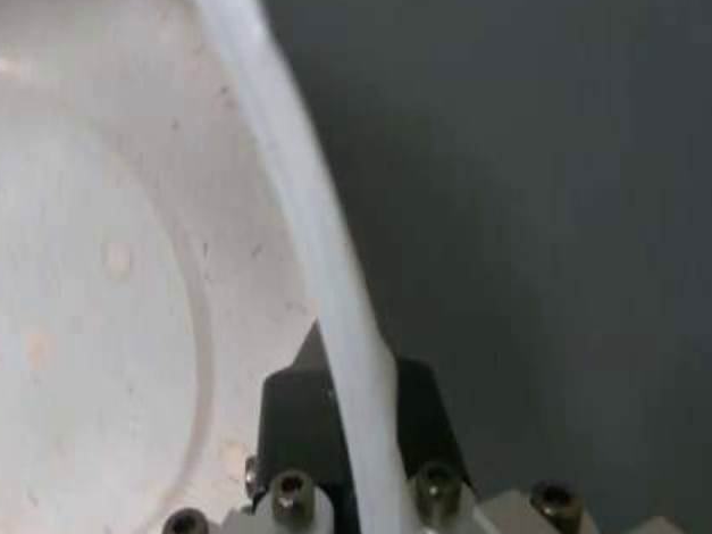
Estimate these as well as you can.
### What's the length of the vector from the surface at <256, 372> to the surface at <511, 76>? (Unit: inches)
4.4in

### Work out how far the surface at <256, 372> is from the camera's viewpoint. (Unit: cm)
16.0cm

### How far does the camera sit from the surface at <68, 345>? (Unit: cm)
16.2cm

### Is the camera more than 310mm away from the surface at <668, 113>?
no

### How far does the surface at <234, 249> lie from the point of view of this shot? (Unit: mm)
156mm

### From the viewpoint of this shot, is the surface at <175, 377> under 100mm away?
no

